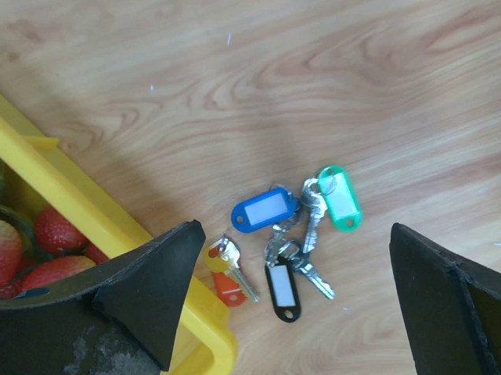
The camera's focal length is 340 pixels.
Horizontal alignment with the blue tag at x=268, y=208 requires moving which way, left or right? Left
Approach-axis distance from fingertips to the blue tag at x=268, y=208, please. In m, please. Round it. 0.06 m
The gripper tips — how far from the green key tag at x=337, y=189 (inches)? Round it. 4 in
